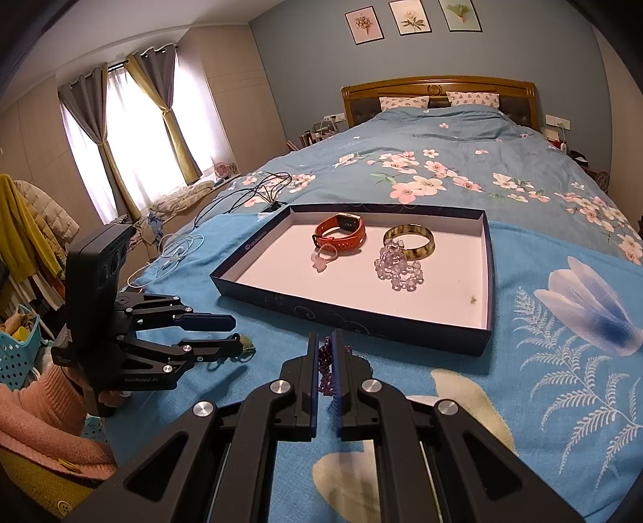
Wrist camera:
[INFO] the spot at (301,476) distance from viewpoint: 0.123m
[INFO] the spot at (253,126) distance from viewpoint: 2.286m
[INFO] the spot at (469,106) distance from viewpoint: 1.236m
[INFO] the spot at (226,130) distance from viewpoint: 2.051m
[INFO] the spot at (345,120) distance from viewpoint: 2.160m
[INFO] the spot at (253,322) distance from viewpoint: 0.248m
